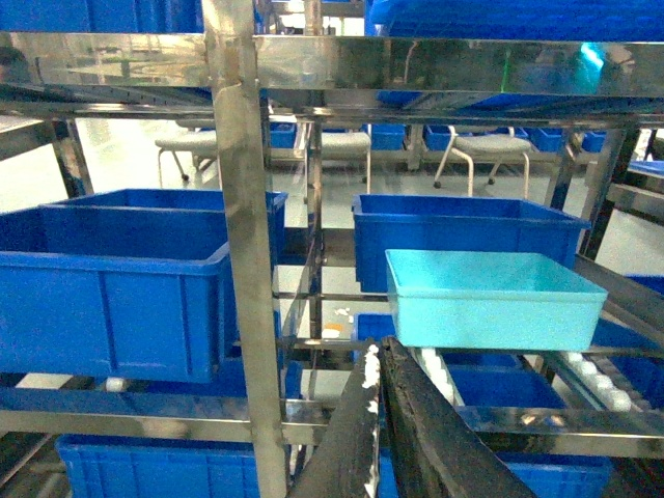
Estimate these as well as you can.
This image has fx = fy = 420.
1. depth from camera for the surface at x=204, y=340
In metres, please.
0.528 m.
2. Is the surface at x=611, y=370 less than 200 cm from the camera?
Yes.
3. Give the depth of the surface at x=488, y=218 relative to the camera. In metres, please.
0.865 m.
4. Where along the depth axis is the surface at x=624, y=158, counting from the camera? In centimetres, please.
102.6 cm.
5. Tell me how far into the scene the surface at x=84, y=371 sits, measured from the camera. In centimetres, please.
54.7 cm.
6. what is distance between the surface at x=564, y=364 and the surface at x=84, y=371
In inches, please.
27.6 in.
